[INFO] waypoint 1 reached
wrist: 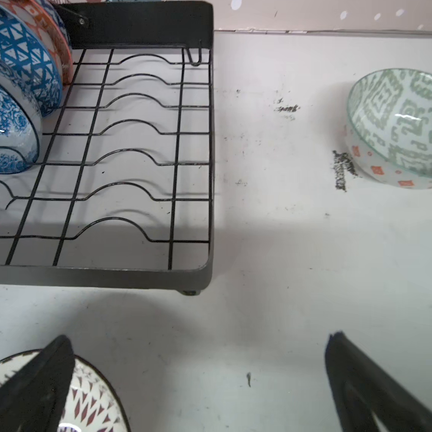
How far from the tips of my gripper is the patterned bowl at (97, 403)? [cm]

The gap from the gripper tips to the patterned bowl at (97, 403) is around 11.4 cm.

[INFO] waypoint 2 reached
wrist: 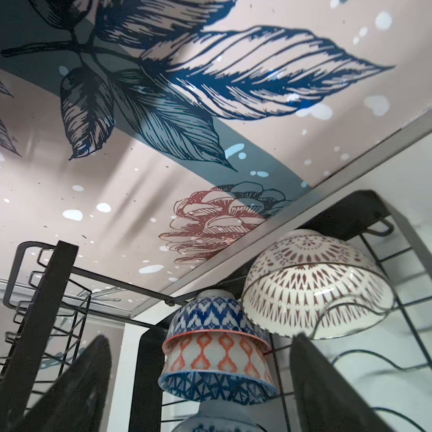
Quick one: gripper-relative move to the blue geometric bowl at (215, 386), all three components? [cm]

The TCP reaches the blue geometric bowl at (215, 386) after a tool-frame translation of 1.8 cm right, 18.4 cm down and 8.9 cm forward.

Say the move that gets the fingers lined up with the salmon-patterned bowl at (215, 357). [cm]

Depth aside, aligning with the salmon-patterned bowl at (215, 357) needs a move of 1.6 cm right and 13.2 cm down.

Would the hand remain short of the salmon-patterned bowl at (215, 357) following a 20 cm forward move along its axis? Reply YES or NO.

NO

